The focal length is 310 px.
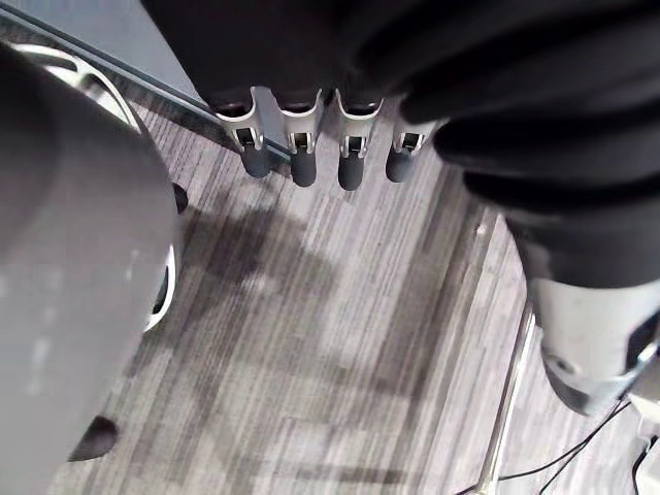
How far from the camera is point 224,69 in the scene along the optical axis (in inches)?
3.12

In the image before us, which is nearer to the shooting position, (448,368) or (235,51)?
(235,51)

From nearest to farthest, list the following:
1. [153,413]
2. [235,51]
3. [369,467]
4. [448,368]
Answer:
[235,51], [153,413], [369,467], [448,368]

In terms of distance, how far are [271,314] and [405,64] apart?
23.29 inches

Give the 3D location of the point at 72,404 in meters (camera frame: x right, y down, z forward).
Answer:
(-0.090, 0.050, 0.106)

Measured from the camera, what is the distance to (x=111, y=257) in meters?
0.111

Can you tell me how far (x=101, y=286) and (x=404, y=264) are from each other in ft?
2.176

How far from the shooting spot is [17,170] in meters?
0.083

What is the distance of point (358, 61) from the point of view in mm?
66

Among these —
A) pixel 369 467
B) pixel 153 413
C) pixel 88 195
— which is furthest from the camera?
pixel 369 467

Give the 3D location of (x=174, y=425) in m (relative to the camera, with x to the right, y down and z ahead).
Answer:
(-0.291, 0.296, 0.556)

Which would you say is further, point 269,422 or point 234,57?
point 269,422

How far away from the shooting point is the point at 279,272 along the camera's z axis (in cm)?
61.9

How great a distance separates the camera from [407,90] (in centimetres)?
6.8

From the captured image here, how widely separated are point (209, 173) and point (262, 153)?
0.475 meters

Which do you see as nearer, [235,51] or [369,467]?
[235,51]

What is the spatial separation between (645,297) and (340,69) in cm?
9.2

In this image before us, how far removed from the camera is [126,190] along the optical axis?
11.8 centimetres

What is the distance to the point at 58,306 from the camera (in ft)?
0.307

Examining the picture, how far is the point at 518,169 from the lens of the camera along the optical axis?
0.065 metres

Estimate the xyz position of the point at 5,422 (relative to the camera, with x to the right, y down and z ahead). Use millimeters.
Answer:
(-92, 45, 85)

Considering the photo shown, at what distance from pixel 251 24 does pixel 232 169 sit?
55.1 centimetres
